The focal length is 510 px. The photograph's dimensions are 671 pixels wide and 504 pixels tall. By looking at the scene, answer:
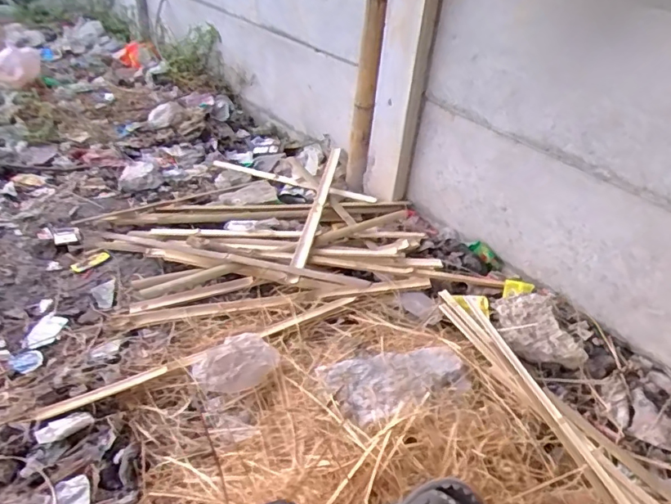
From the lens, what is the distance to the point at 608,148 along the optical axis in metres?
1.243

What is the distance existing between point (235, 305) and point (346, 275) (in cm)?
32.5

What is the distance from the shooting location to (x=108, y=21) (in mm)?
2421

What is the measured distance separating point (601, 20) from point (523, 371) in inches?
34.14

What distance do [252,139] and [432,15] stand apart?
93.1 cm

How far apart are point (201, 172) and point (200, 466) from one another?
111.6 cm

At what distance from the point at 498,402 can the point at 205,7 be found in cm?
184.4

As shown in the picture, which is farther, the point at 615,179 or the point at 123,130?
the point at 123,130

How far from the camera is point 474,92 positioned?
1.441 metres

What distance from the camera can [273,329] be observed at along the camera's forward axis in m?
1.298

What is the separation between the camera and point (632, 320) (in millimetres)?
1297

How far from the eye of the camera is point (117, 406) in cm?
112.0

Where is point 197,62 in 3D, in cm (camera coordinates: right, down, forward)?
(-60.5, -82.9, 221.7)

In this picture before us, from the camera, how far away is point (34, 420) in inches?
41.99

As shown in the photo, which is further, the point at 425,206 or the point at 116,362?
the point at 425,206

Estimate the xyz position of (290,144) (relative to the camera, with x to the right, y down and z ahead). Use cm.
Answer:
(-18.3, -43.7, 205.5)

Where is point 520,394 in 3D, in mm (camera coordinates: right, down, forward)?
(427, 330, 1170)

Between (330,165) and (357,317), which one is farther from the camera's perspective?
(330,165)

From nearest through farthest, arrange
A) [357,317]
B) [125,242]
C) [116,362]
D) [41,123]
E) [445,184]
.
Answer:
1. [116,362]
2. [357,317]
3. [125,242]
4. [445,184]
5. [41,123]

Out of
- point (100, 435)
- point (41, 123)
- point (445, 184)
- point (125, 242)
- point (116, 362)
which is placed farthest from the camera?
point (41, 123)

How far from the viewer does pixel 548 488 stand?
3.141ft

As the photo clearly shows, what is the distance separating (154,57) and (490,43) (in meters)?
1.486

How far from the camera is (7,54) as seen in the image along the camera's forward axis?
1.957 meters
